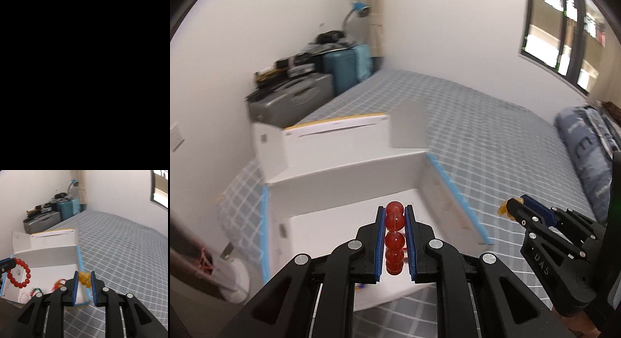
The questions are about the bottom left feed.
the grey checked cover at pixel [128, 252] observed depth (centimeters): 50.5
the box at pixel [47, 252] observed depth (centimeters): 32.9
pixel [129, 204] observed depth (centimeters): 78.1
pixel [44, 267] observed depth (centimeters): 38.4
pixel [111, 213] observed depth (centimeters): 100.5
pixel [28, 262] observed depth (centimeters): 34.4
